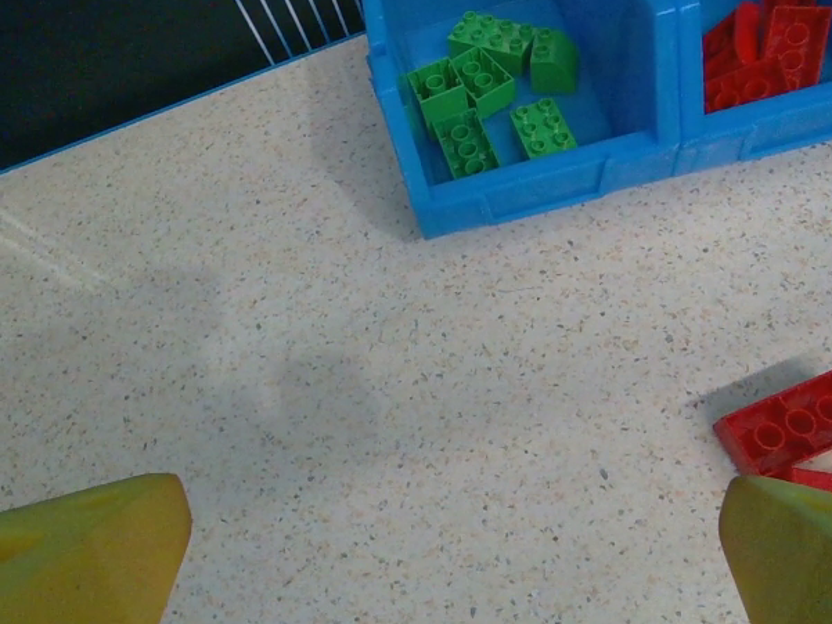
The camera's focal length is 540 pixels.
To be level with the shallow bright-blue plastic tray seen at (512, 198), the gripper must still advance 241mm.
Measured left/right from the fingertips, the shallow bright-blue plastic tray seen at (512, 198) sits 35mm right.
